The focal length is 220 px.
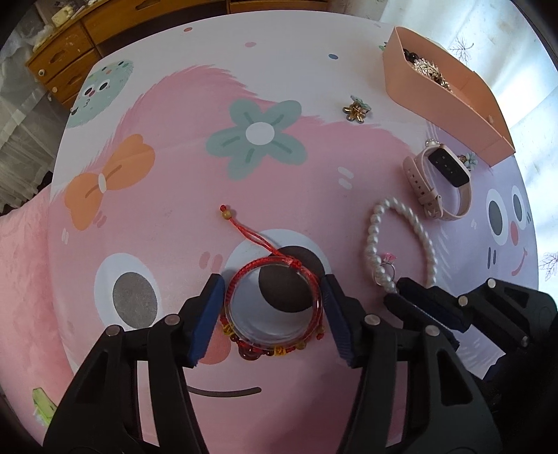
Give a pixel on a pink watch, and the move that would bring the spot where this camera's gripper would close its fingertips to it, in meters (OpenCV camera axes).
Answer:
(419, 182), offset (0.112, -0.063, 0.006)

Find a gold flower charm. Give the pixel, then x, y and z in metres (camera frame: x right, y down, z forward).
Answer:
(356, 110), at (0.070, -0.092, 0.156)

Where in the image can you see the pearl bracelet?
(375, 224)

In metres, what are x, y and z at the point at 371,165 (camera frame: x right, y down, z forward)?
(0.075, -0.042, 0.149)

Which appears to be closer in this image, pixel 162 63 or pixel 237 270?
pixel 237 270

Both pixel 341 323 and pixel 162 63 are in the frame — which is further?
pixel 162 63

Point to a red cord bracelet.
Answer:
[244,276]

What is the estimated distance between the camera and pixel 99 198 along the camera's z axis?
13.7cm

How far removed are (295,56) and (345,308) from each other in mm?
228

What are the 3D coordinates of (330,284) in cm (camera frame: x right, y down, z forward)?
(3.0, 3.4, 10.5)

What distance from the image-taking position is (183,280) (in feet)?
0.417

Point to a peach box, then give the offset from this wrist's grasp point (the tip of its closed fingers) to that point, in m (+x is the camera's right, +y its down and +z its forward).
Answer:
(436, 101), offset (0.158, -0.148, 0.008)

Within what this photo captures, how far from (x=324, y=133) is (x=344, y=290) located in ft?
0.379

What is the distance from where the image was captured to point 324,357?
119 millimetres

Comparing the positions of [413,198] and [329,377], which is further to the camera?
[413,198]

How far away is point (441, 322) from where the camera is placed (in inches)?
3.45

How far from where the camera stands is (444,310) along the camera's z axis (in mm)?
89

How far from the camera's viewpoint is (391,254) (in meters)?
0.135

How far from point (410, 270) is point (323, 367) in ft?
0.306

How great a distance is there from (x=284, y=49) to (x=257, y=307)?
0.246 m

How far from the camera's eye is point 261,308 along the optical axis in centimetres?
12.5

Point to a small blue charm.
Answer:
(469, 161)

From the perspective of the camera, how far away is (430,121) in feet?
0.540
